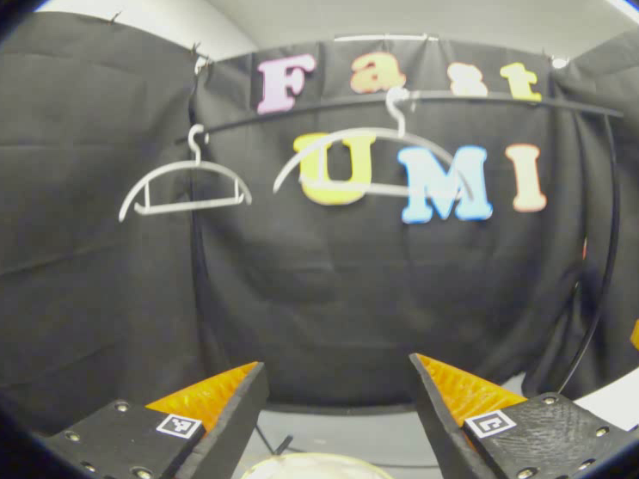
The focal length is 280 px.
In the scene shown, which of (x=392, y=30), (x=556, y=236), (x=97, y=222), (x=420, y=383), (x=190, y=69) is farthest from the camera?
(x=392, y=30)

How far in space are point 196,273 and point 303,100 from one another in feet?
3.18

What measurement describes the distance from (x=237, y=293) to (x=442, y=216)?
0.88 metres

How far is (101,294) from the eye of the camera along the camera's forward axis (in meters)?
0.71

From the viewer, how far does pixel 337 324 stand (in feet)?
3.41

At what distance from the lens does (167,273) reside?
3.245 ft

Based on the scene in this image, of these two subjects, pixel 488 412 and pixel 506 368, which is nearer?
pixel 488 412

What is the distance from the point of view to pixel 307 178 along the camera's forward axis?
1.01 meters

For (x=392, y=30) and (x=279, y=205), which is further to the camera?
(x=392, y=30)

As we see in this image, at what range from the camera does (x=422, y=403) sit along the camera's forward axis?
10.6 cm

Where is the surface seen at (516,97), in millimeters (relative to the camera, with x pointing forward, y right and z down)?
(831, 872, -715)

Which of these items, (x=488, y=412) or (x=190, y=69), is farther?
(x=190, y=69)

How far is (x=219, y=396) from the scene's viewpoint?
105 millimetres

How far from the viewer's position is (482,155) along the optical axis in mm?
891

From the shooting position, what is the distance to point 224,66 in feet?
3.57

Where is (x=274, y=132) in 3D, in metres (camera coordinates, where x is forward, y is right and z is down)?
(1.031, -0.186, -0.490)

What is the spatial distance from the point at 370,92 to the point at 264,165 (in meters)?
0.57

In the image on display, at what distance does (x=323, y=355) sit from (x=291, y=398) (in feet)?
1.28

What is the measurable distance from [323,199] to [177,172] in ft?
2.23

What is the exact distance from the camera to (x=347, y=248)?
1.00 meters

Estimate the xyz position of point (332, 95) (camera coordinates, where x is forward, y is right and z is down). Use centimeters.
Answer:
(101.9, 4.8, -69.0)

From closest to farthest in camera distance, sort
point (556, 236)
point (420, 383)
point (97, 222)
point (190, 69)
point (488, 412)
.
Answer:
point (488, 412)
point (420, 383)
point (97, 222)
point (556, 236)
point (190, 69)

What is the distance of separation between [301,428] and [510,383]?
3.653ft
